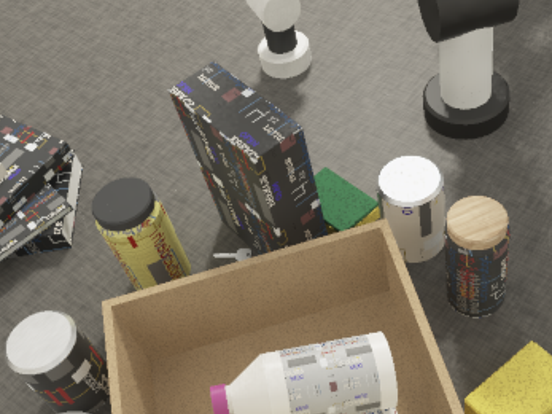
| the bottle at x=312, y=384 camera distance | 65 cm |
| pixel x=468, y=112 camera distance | 98 cm |
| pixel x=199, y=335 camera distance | 85 cm |
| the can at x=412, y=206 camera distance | 80 cm |
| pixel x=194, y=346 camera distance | 86 cm |
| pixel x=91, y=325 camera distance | 92 cm |
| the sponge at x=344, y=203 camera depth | 93 cm |
